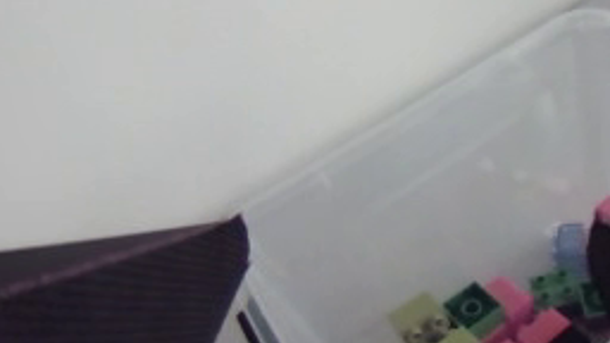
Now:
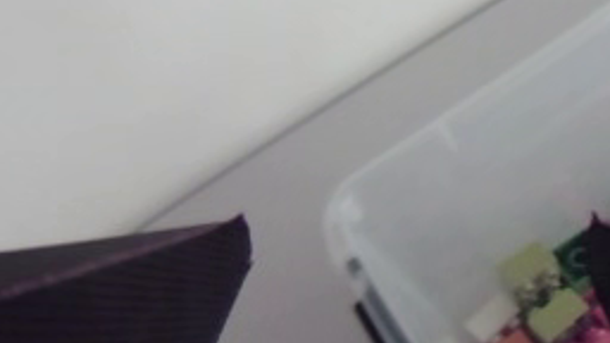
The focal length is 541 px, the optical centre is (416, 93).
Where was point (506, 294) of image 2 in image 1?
[400, 342]
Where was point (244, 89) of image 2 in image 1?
[179, 175]
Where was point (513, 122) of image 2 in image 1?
[387, 171]
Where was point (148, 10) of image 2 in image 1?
[96, 93]
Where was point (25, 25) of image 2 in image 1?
out of view
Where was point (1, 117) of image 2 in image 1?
out of view
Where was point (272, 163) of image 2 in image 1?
hidden
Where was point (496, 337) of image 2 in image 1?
out of view
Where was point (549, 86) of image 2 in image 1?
[419, 140]
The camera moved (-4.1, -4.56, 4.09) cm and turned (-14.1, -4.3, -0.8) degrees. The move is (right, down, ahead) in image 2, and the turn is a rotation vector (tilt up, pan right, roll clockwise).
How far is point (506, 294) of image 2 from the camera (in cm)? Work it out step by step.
In image 1: (400, 342)
Lens distortion: too large to triangulate
Estimated depth ≈ 31.2 cm
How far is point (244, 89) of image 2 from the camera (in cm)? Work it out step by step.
In image 1: (179, 175)
Lens distortion: too large to triangulate
Estimated depth ≈ 50.6 cm
